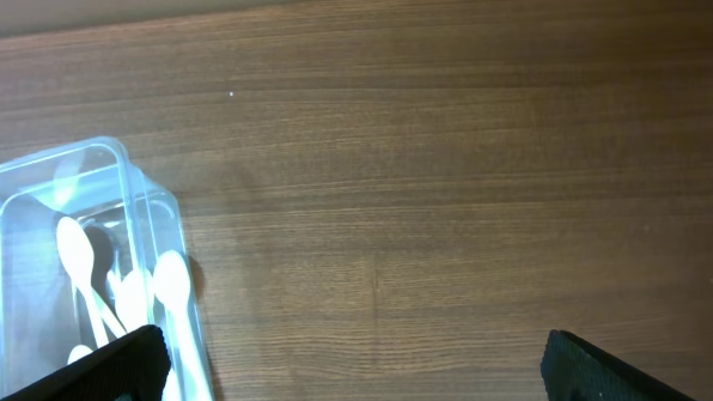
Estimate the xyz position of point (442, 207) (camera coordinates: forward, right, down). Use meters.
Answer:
(0.359, 0.079, 0.007)

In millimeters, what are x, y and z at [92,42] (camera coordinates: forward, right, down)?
(426, -292, -175)

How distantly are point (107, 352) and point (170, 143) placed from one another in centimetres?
35.4

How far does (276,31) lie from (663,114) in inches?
15.71

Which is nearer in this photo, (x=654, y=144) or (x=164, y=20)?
(x=654, y=144)

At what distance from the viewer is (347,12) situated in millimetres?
423

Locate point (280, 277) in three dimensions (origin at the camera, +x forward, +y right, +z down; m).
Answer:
(0.348, -0.068, 0.069)

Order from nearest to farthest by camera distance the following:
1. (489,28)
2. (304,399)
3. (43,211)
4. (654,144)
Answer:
(304,399) < (43,211) < (654,144) < (489,28)

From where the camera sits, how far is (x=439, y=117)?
0.38m

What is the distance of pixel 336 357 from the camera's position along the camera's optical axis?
0.33 meters

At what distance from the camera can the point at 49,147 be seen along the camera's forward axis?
39.2 centimetres

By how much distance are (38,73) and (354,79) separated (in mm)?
345

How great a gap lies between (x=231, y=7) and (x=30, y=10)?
0.21 m

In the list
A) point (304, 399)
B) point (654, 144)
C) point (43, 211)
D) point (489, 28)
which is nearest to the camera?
point (304, 399)

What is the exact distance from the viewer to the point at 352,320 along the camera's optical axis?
0.34 meters

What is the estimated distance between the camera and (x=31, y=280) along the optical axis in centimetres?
35.4

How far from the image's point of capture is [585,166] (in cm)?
36.4

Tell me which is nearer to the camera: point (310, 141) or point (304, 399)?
point (304, 399)

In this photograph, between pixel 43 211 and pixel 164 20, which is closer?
pixel 43 211

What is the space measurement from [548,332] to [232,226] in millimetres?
294

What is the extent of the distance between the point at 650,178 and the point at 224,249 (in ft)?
1.31

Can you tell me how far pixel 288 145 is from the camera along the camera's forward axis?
0.38 m

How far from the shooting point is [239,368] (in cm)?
32.8
